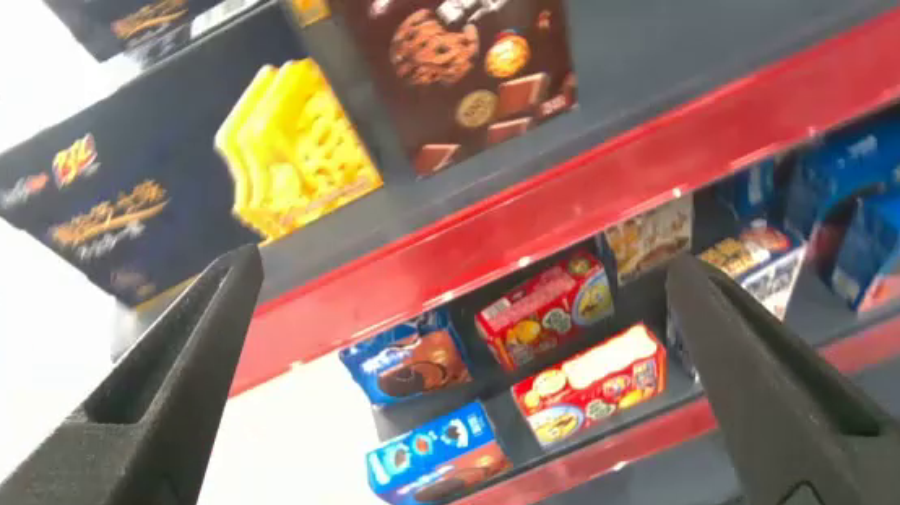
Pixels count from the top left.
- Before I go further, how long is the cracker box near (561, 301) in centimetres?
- I'd say 14 cm.
